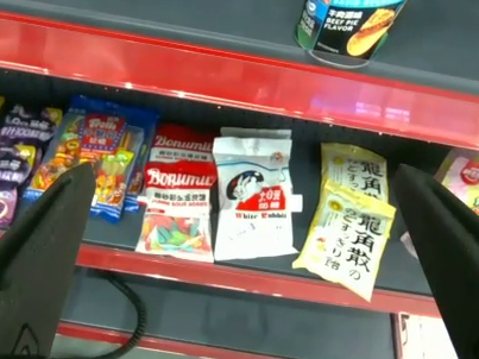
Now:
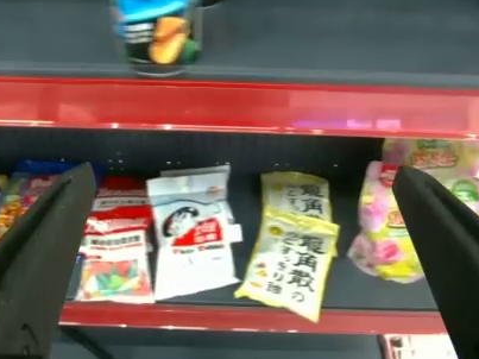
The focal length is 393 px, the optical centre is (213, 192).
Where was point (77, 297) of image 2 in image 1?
[138, 248]
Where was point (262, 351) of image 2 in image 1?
[282, 308]
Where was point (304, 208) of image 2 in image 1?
[363, 186]
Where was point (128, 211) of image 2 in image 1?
[192, 166]
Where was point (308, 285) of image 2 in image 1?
[364, 265]
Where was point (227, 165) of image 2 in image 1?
[288, 130]
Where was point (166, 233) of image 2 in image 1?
[231, 196]
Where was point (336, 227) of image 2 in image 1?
[393, 210]
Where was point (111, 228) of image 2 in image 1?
[174, 183]
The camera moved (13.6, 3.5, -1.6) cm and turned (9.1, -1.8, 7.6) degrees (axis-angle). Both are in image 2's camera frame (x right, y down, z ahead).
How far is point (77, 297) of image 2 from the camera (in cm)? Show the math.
Same point in image 1: (138, 248)
Lens distortion: small
Without the rotation = (138, 248) rotated by (-9.1, 1.8, -7.6) degrees = (161, 322)
Parallax in x = 161 - 77 = 84 px
Pixels from centre = 161 - 213 = -52 px
Depth = (focal length * move right - pixels from centre * move ahead) / parallax = (393 * 13.6 - (-52) * (-1.6)) / 84 = (5344.8 - 83.2) / 84 = 5261.6 / 84 = 62.6 cm
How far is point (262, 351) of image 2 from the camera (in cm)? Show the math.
Same point in image 1: (282, 308)
Lens distortion: small
Without the rotation = (282, 308) rotated by (-9.1, 1.8, -7.6) degrees = (320, 369)
Parallax in x = 320 - 262 = 58 px
Pixels from centre = 320 - 213 = 107 px
Depth = (focal length * move right - pixels from centre * move ahead) / parallax = (393 * 13.6 - 107 * (-1.6)) / 58 = (5344.8 - (-171.2)) / 58 = 5516 / 58 = 95.1 cm
